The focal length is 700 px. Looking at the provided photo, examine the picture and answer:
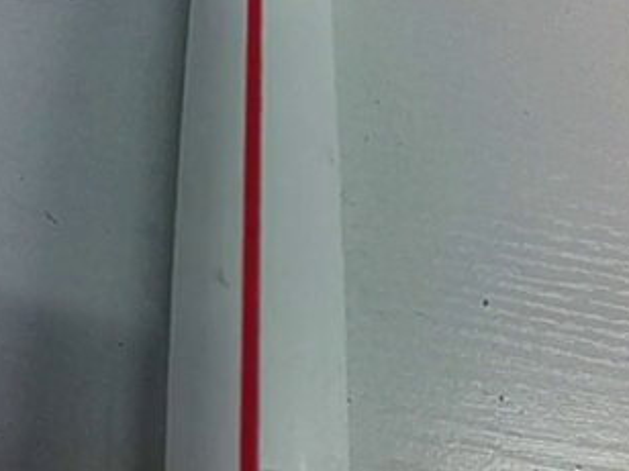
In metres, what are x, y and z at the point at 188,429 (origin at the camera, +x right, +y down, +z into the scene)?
(-0.017, 0.027, 0.093)

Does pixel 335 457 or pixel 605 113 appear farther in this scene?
pixel 605 113

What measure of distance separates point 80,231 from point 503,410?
0.080 metres

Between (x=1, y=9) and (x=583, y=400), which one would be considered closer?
(x=583, y=400)

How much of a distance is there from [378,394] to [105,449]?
4.6 centimetres

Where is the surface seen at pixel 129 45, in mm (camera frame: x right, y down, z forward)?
(-38, -38, 134)

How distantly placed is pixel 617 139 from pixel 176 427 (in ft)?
0.319

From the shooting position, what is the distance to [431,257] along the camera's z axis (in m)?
0.120

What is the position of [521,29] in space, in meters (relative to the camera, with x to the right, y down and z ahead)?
(0.044, -0.042, 0.137)

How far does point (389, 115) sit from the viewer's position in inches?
5.09

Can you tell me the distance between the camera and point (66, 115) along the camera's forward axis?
0.422ft

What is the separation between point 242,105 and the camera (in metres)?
0.111

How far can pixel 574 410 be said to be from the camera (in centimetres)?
11.1

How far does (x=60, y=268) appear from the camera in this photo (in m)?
0.118

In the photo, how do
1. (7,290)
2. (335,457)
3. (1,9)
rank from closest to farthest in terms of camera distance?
(335,457) → (7,290) → (1,9)

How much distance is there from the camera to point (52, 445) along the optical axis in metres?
0.108

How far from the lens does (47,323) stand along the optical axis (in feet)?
0.377

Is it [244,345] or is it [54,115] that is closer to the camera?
[244,345]

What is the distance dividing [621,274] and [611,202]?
0.014 metres

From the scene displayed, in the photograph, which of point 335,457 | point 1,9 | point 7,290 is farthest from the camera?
point 1,9

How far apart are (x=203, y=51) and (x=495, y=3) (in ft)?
0.208

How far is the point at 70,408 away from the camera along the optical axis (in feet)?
0.361

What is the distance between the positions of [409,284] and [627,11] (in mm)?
81
